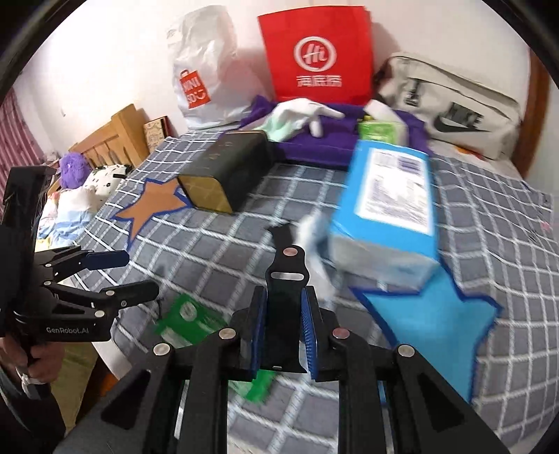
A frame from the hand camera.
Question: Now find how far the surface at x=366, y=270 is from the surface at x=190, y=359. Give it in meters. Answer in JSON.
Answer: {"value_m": 0.155}

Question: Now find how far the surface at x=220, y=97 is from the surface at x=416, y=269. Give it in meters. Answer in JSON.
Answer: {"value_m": 0.492}

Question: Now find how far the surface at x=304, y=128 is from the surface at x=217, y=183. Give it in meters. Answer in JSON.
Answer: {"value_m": 0.230}

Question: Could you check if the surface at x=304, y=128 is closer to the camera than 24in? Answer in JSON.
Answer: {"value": true}

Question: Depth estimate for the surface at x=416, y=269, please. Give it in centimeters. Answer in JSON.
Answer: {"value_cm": 14.7}

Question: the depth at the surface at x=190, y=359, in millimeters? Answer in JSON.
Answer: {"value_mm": 64}

